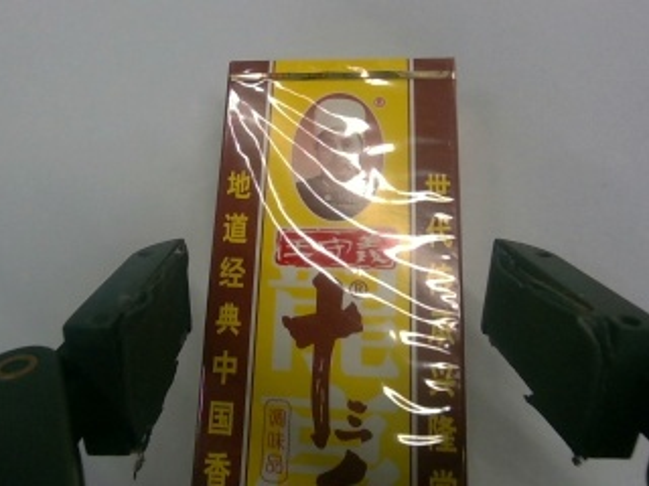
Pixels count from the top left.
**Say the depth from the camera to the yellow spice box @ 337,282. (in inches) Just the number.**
3.9

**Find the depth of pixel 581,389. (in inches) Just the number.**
2.7

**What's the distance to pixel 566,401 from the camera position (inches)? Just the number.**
2.8

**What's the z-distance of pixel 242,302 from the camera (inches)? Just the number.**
3.9

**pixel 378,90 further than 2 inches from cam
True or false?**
True.

